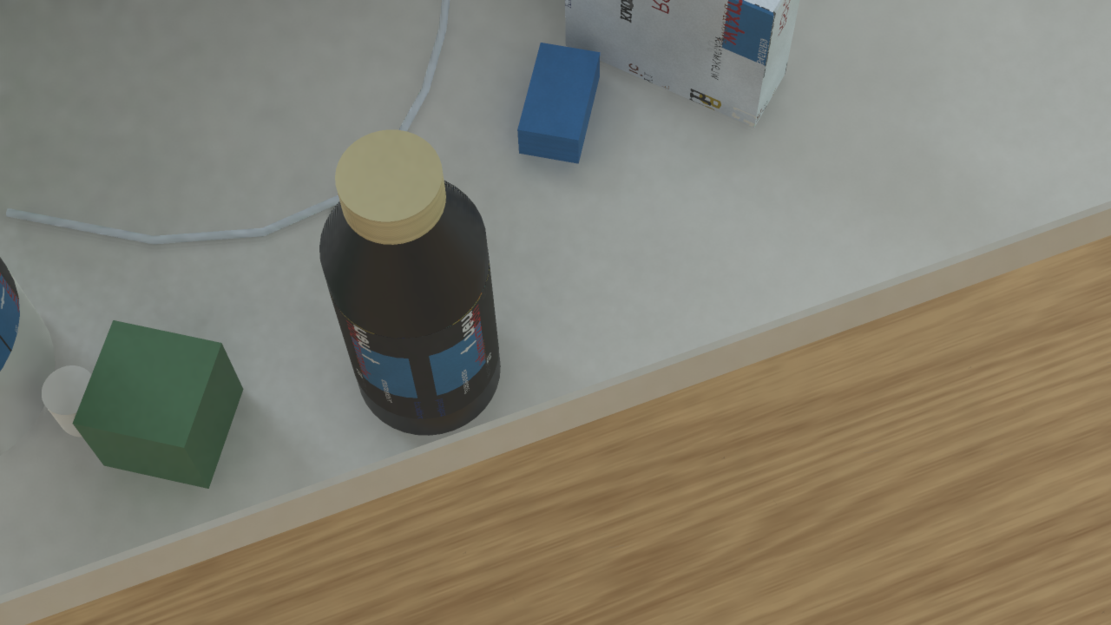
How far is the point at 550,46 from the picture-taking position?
607 mm

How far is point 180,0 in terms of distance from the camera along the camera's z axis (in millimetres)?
639

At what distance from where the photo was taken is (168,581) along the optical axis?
4.263ft

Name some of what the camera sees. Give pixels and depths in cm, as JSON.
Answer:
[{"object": "block", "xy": [559, 102], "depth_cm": 59.5}, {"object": "bottle", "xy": [410, 286], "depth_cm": 46.6}]

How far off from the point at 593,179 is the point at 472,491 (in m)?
0.761

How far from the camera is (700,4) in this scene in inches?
22.07

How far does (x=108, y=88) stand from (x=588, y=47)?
0.186 meters

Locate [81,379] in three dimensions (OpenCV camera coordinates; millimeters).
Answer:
(-161, 23, 544)

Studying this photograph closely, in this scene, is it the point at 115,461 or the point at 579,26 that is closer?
the point at 115,461

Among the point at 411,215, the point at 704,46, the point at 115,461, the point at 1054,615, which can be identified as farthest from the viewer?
the point at 1054,615

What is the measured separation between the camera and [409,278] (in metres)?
0.464

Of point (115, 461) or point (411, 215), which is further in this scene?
point (115, 461)

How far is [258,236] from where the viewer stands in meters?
0.590

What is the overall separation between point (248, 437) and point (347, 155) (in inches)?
5.66

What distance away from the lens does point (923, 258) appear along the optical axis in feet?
1.912

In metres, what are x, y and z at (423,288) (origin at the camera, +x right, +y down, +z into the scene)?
(-0.038, -0.007, 0.468)

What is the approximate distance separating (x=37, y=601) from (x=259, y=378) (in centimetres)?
10.5

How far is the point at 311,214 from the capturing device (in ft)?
1.944
